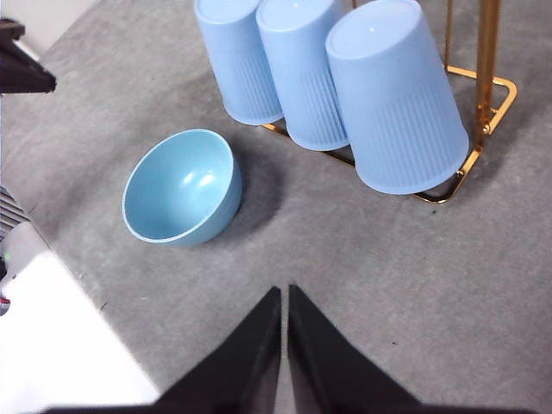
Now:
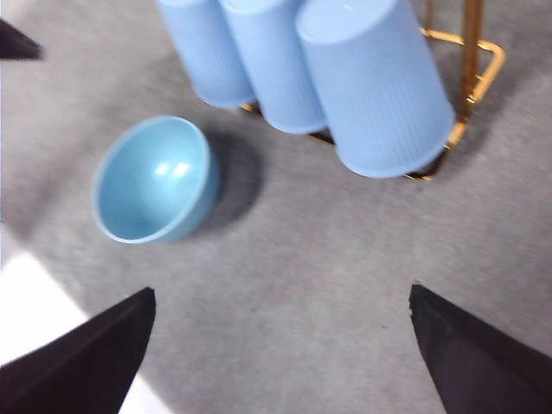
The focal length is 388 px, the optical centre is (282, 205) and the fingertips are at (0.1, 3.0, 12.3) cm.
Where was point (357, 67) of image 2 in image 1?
[379, 83]
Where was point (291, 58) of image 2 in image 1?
[318, 75]
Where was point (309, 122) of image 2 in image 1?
[331, 140]
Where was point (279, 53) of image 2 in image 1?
[307, 70]
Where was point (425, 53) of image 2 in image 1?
[441, 75]
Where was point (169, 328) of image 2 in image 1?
[182, 331]
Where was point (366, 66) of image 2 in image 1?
[388, 83]
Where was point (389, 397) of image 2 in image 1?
out of view
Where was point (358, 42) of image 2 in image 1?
[381, 60]
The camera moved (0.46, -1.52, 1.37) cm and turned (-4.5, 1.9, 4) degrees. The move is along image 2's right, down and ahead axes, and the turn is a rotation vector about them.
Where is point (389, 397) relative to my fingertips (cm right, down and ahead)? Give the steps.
In image 1: out of view, so can't triangulate
Estimated depth ~ 26.1 cm
Right of the camera ~ 7.1 cm
Down from the camera ~ 12.8 cm
Offset = (right, down, depth) - fingertips = (7.1, 12.8, 26.1) - (0.1, 3.0, 12.3) = (7.0, 9.8, 13.8) cm
Is that point where the fingertips would close? no
